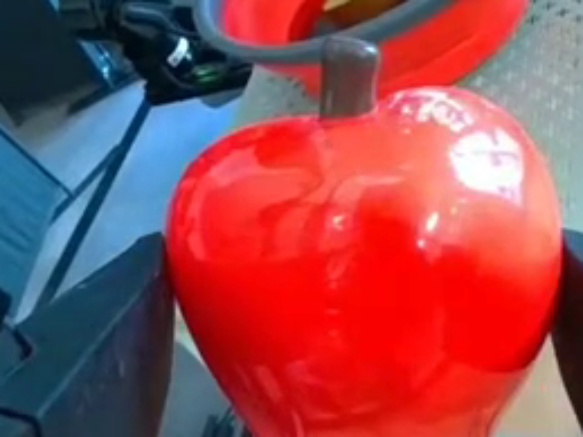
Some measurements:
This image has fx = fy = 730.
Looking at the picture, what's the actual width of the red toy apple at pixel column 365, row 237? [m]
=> 0.053
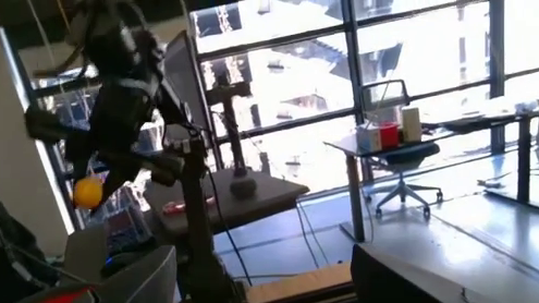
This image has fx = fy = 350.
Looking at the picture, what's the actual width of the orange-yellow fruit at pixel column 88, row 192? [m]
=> 0.028
